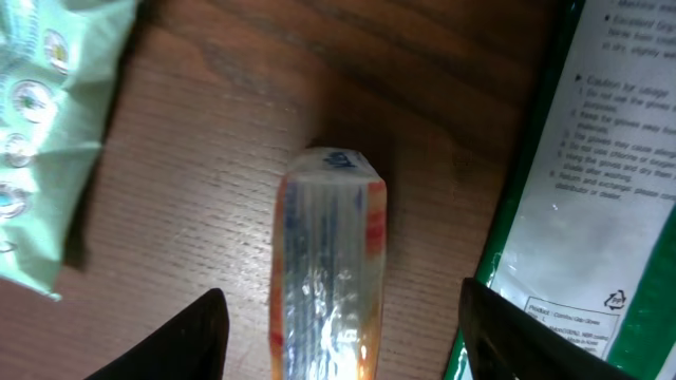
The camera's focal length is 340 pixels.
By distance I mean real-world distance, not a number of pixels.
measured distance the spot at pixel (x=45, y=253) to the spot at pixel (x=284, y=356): 104 mm
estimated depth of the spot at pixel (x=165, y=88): 126 mm
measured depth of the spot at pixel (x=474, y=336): 85 mm
